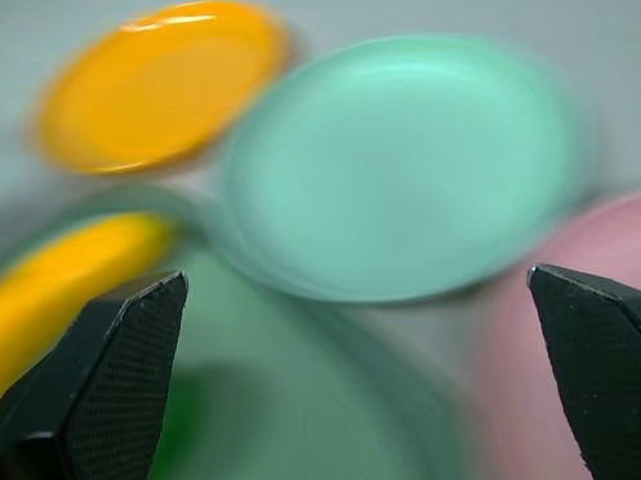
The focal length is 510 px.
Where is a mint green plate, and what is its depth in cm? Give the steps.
Pixel: (401, 167)
Edge pixels: (219, 168), (586, 168)
Span in pixels = 586 - 219 = 367 px
Actual span ~ 19.1 cm
Distance = focal length * actual span / span in pixels = 510 * 19.1 / 367 = 26.5 cm
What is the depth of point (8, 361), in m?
0.237
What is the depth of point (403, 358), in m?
0.208
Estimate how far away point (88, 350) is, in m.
0.067
